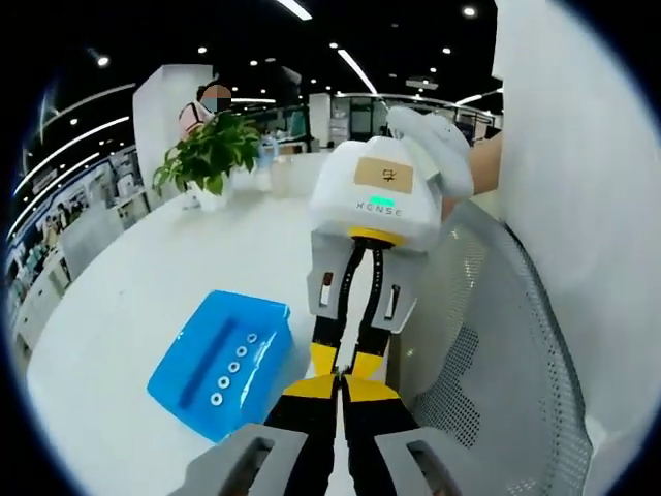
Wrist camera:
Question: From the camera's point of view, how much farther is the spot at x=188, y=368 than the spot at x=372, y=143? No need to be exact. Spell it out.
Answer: Eleven centimetres

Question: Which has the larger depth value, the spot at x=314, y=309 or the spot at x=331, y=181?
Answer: The spot at x=314, y=309

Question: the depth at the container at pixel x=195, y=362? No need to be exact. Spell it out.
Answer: Twenty-one centimetres

